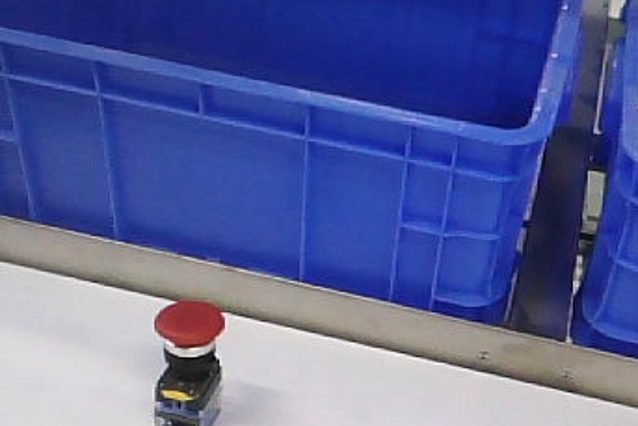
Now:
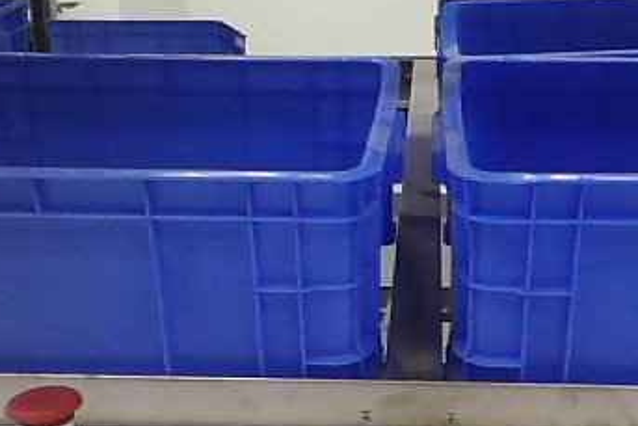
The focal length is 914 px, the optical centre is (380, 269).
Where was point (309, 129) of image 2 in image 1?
[475, 16]
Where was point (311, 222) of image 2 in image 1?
[467, 174]
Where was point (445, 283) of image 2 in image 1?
[586, 218]
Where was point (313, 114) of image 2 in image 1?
[482, 1]
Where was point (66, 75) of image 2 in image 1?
out of view
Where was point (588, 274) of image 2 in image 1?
out of view
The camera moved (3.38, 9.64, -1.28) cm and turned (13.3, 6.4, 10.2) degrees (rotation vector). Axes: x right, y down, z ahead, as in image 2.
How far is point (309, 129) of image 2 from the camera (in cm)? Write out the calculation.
Match in image 1: (475, 16)
Lens distortion: small
Without the rotation = (475, 16) rotated by (-13.3, -6.4, -10.2) degrees = (345, 231)
Parallax in y = 231 - 129 = 102 px
Pixels from centre = 231 - 269 = -38 px
Depth = (focal length × move down - pixels from centre × move ahead) / parallax = (914 × 9.64 - (-38) × (-1.28)) / 102 = (8810.96 - 48.64) / 102 = 8762.32 / 102 = 85.9 cm
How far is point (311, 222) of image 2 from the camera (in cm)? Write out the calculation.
Match in image 1: (467, 174)
Lens distortion: small
Without the rotation = (467, 174) rotated by (-13.3, -6.4, -10.2) degrees = (366, 381)
Parallax in y = 381 - 222 = 159 px
Pixels from centre = 381 - 269 = 112 px
Depth = (focal length × move down - pixels from centre × move ahead) / parallax = (914 × 9.64 - 112 × (-1.28)) / 159 = (8810.96 - (-143.36)) / 159 = 8954.32 / 159 = 56.3 cm
